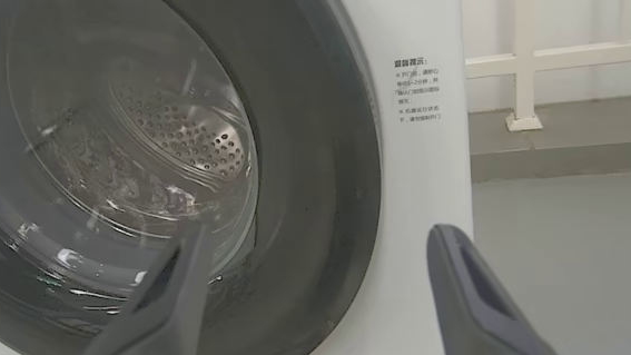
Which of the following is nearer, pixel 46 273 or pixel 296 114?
pixel 296 114

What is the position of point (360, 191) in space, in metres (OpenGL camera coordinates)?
(0.030, -0.010, -0.375)

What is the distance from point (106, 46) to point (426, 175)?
0.890 ft

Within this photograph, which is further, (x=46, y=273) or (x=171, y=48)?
(x=46, y=273)

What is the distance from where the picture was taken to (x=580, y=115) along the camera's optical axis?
1.300m

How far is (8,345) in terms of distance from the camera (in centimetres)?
53.4

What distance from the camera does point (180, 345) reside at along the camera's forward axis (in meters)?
0.086

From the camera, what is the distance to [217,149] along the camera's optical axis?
46.7 cm

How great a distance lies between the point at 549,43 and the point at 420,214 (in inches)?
40.51

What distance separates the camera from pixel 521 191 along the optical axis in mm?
1183

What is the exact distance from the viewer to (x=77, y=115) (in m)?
0.493

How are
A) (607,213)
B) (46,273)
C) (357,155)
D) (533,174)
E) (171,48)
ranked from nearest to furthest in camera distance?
(357,155) < (171,48) < (46,273) < (607,213) < (533,174)

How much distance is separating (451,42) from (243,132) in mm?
170

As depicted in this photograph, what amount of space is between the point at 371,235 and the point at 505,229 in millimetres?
759

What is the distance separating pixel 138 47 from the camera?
16.73 inches

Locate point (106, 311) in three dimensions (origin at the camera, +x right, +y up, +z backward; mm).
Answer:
(-198, -126, -509)

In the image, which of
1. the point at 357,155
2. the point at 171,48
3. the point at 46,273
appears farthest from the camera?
the point at 46,273

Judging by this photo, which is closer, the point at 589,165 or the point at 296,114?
the point at 296,114

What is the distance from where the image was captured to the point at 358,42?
1.202 feet

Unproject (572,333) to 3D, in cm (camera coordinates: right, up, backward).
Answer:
(37.4, -22.7, -79.7)

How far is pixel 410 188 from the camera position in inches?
16.57

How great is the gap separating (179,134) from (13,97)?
158 millimetres

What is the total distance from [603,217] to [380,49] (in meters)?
0.850
